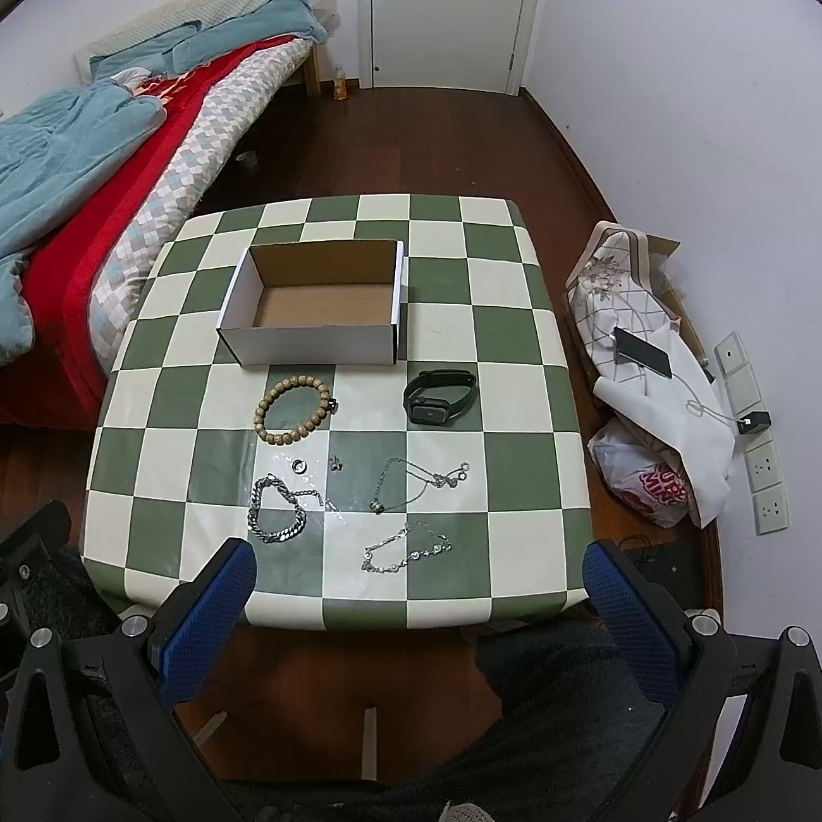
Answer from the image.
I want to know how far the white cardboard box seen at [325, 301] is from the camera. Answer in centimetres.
About 43.8 cm from the camera.

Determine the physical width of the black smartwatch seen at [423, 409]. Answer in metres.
0.070 m, roughly.

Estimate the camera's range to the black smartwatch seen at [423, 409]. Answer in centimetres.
Close to 36.6 cm.

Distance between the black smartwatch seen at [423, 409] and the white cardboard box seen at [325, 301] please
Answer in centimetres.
I get 19.1 cm.

